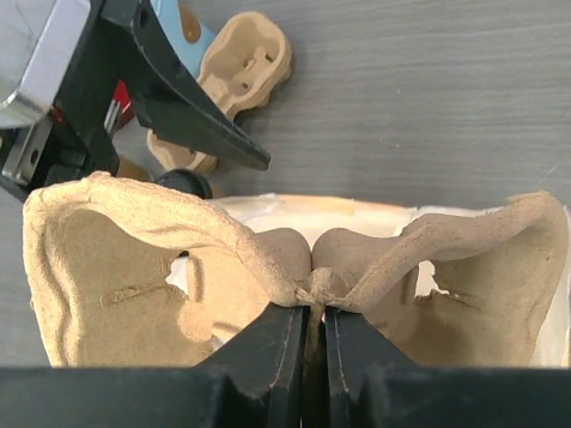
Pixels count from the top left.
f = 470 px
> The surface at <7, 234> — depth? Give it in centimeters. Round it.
79 cm
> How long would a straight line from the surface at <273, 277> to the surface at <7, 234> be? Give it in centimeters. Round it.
81 cm
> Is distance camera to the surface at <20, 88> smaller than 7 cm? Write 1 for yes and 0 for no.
0
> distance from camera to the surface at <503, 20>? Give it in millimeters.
485 mm
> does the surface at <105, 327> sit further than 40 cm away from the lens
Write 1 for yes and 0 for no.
0
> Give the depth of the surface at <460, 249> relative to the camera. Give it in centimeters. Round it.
12 cm
